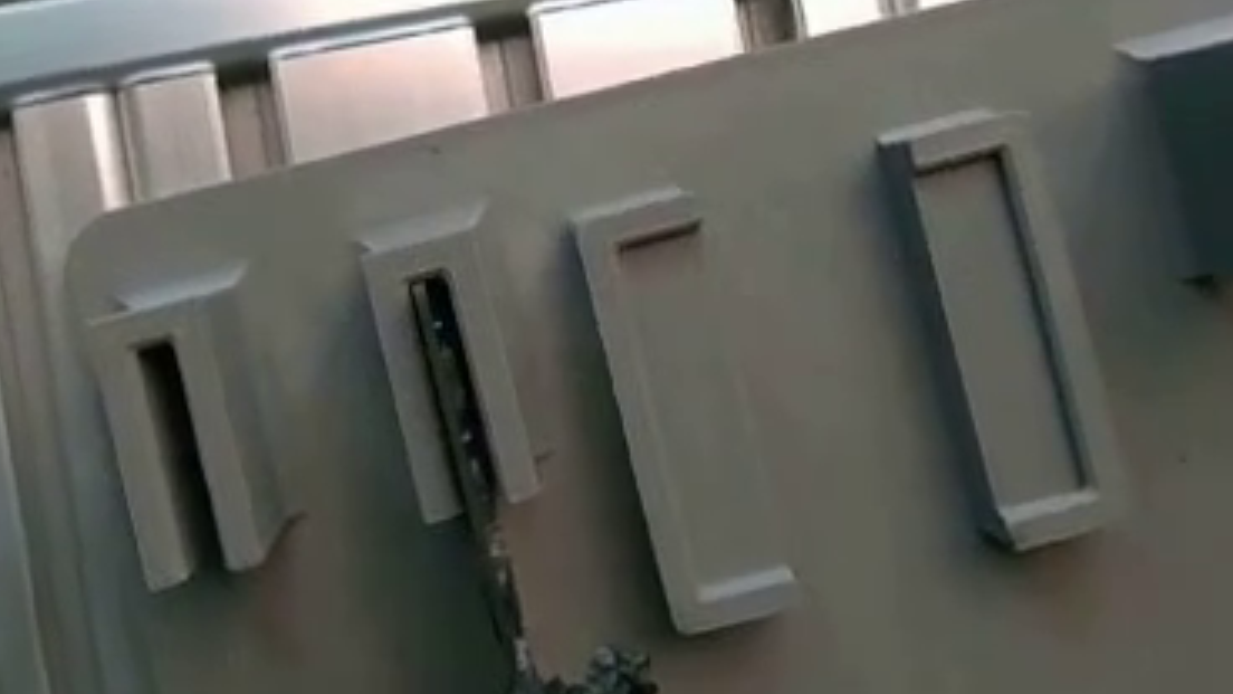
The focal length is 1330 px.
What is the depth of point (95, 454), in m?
0.20
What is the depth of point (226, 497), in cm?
16.9
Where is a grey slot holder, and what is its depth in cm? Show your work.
Location: (966, 176)
Edge pixels: (953, 119), (1061, 538)
Span in pixels = √((1061 − 953)² + (538 − 119)²) = 433 px
Physical span ≈ 5.9 cm
Depth = focal length × physical span ÷ span in pixels = 1330 × 5.9 ÷ 433 = 18.1 cm
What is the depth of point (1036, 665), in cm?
19.2
